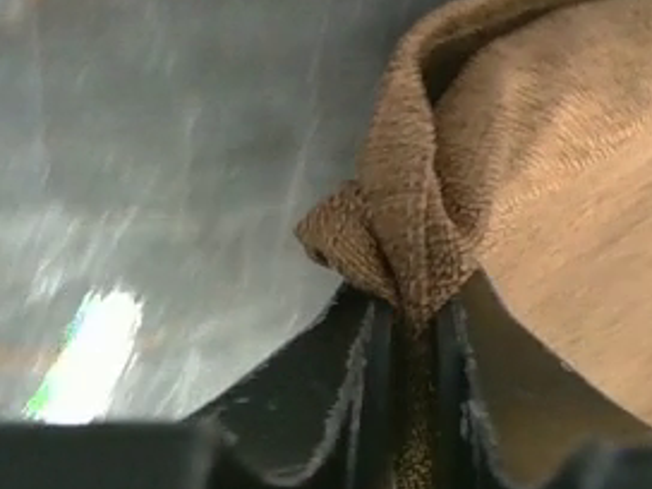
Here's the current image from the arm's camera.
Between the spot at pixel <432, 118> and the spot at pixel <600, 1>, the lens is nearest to the spot at pixel <432, 118>.
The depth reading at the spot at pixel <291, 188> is seventeen centimetres.
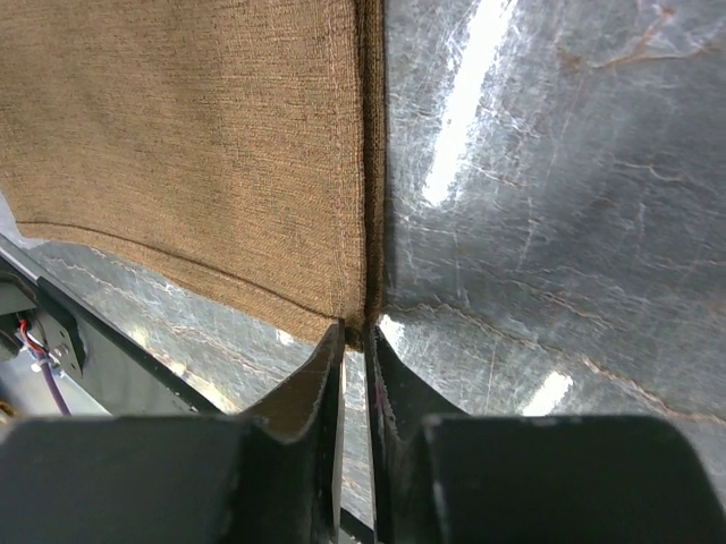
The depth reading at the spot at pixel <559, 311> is twelve centimetres.
